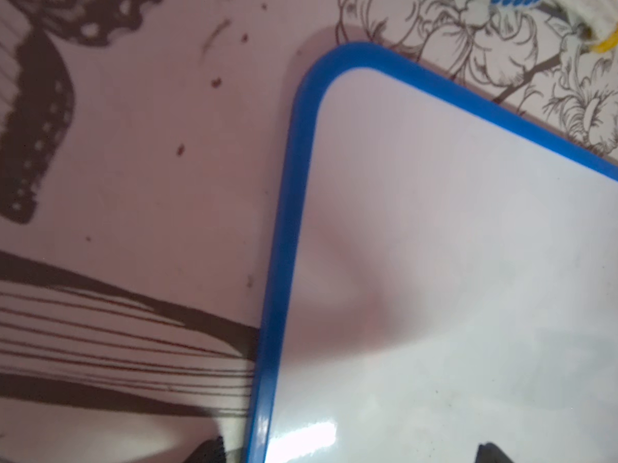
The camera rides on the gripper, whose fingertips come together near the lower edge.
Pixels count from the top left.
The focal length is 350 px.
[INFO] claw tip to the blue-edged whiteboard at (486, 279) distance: 75 mm
